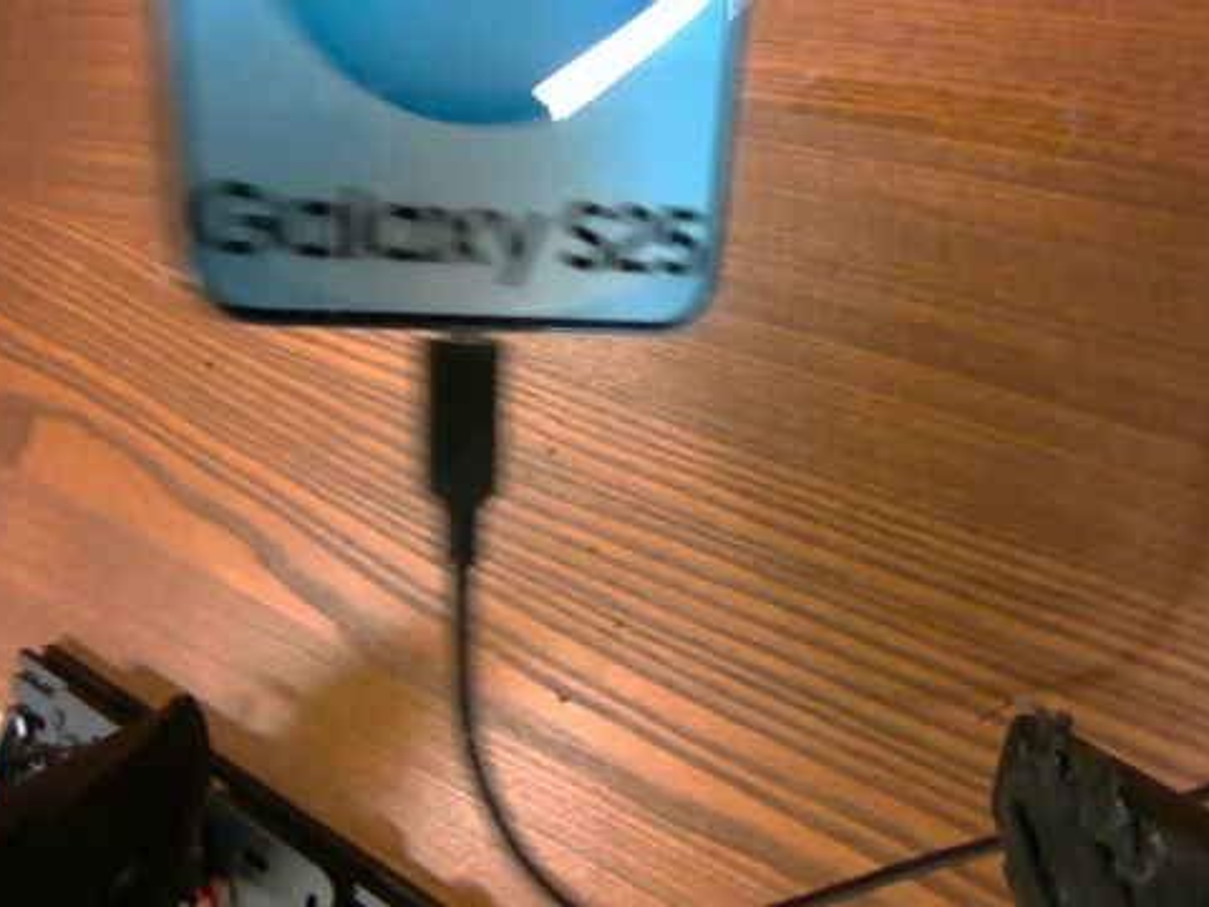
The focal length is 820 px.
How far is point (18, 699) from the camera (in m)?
0.443
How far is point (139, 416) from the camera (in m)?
0.435
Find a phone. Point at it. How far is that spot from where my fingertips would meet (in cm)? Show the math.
Where the fingertips would meet: pixel (601, 752), depth ≈ 9.5 cm
Phone: pixel (452, 152), depth ≈ 9.5 cm
Ahead = object depth − fingertip depth = 9.5 − 9.5 = 0.0 cm
Right of the fingertips ≈ -1.8 cm
Down from the fingertips ≈ -7.0 cm
Distance = √(ahead² + right² + down²) = √(0.0² + (-1.8)² + (-7.0)²) = 7.2 cm
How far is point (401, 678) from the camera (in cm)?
36.2
